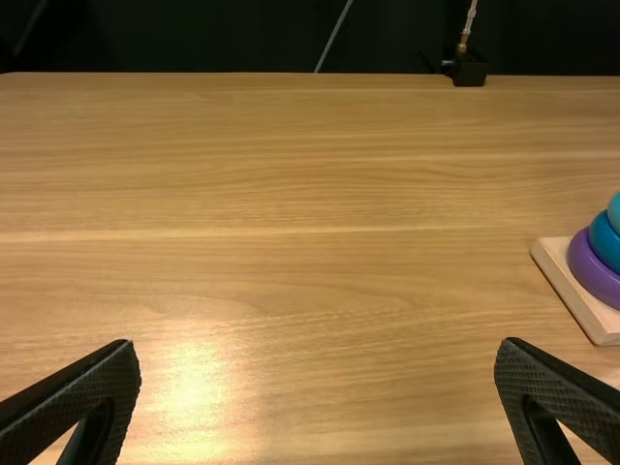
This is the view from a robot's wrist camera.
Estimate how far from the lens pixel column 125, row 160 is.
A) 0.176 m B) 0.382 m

B

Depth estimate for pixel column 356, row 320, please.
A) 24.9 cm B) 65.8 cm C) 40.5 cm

A

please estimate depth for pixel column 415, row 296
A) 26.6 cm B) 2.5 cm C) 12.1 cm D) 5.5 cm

A

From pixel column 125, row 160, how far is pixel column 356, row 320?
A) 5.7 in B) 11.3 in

B

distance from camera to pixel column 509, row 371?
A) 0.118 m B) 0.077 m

B

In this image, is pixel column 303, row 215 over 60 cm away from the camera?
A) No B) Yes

A

